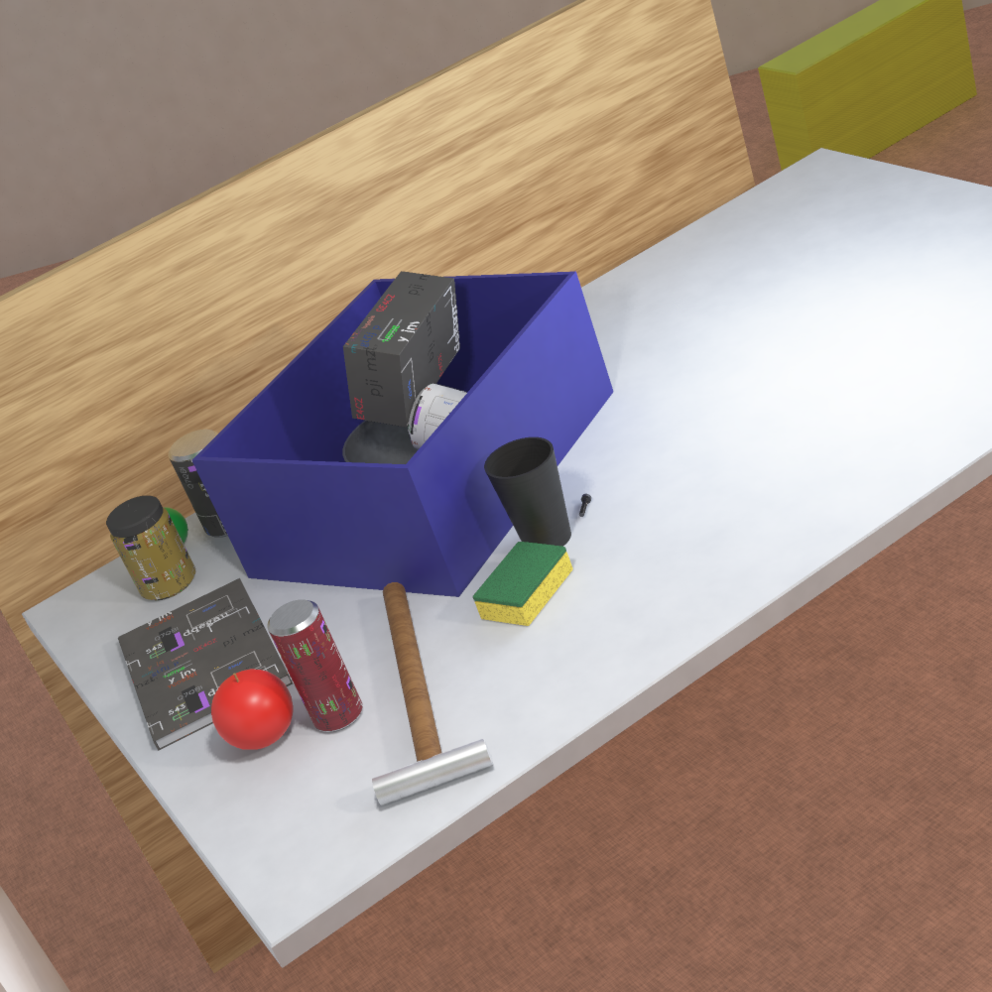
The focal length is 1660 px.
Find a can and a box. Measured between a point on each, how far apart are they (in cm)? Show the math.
Can: pixel (314, 665), depth ≈ 160.3 cm
Box: pixel (402, 347), depth ≈ 183.1 cm
Offset in the image plane ≈ 33.5 cm
Depth offset = 183.1 - 160.3 = 22.8 cm
Distance = √(offset in the image plane² + depth offset²) = √(33.5² + 22.8²) = 40.5 cm
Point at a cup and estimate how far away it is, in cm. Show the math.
Pixel: (531, 490)
Opposite edges: (515, 439), (537, 543)
Size in pixels = √((537 - 515)² + (543 - 439)²) = 106 px
True size ≈ 11.5 cm
Depth = focal length · true size / size in pixels = 1660 · 11.5 / 106 = 180.1 cm
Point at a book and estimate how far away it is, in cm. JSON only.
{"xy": [195, 659], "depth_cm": 181.2}
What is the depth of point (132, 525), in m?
1.904
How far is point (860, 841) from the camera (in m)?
2.445
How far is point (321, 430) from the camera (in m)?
2.035
